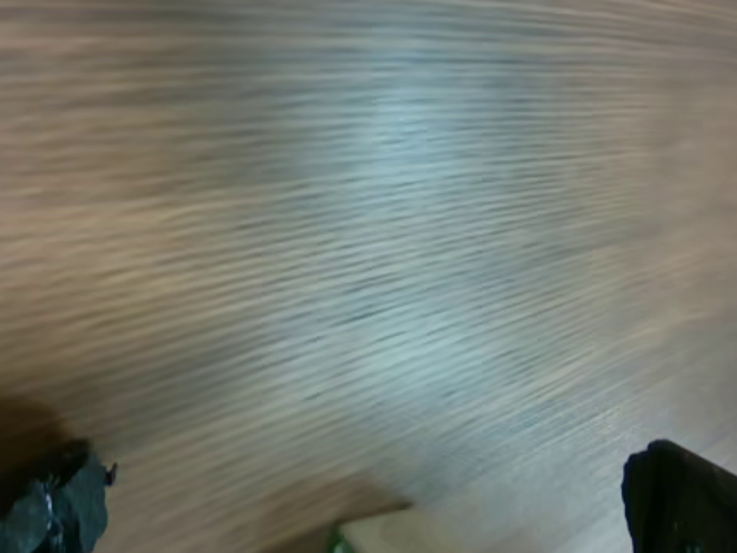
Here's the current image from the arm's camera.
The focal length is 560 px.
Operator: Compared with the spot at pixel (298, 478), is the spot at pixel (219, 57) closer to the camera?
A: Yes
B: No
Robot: A
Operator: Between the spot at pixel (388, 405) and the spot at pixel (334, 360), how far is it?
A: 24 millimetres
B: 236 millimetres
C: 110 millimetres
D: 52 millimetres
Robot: A
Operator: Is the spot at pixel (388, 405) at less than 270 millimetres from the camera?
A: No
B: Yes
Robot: B
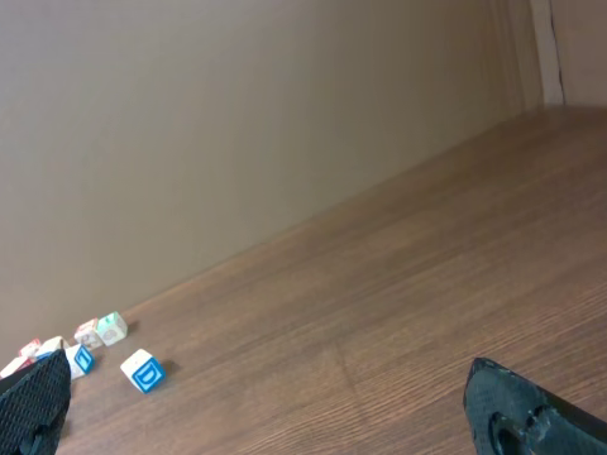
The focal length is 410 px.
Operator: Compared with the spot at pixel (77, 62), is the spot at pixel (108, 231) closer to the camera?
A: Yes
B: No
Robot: B
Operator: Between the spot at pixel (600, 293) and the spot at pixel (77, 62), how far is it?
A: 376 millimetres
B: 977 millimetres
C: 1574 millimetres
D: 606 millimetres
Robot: D
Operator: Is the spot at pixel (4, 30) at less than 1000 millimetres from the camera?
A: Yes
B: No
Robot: A
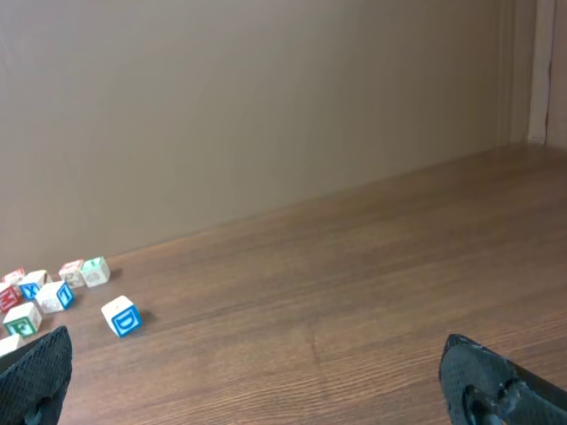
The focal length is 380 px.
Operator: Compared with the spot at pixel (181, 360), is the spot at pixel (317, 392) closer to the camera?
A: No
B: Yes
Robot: B
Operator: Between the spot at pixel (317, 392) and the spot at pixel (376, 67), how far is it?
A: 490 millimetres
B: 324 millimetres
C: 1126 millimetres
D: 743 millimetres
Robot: A
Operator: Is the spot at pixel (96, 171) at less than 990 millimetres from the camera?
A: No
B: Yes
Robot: B
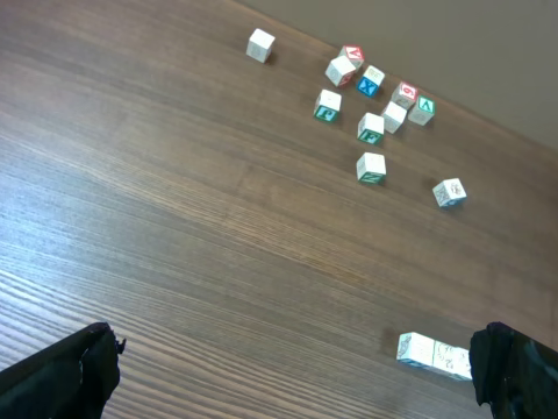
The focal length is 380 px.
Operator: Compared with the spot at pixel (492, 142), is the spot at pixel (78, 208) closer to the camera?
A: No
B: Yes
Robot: B
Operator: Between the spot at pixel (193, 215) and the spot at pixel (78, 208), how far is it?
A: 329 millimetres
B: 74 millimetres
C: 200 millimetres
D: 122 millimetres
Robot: D
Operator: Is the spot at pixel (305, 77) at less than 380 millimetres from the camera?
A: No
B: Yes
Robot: A
